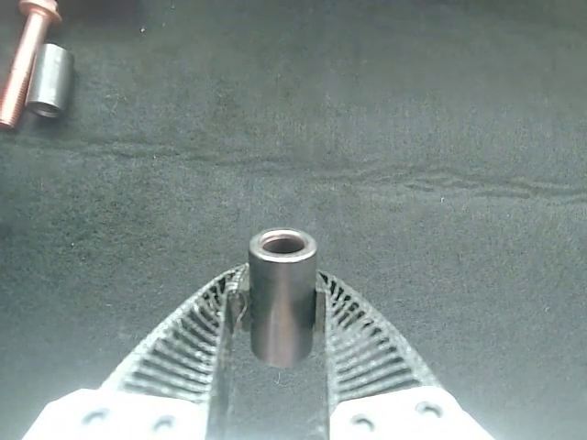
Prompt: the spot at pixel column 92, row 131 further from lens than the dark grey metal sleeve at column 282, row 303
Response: Yes.

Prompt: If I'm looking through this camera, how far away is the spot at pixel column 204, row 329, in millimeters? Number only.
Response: 100

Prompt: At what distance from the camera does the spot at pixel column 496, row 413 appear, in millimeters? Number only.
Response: 242

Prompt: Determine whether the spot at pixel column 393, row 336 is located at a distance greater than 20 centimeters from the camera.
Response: No.

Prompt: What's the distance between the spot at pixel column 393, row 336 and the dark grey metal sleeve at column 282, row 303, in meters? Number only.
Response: 0.032

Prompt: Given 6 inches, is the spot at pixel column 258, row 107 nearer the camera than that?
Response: No.

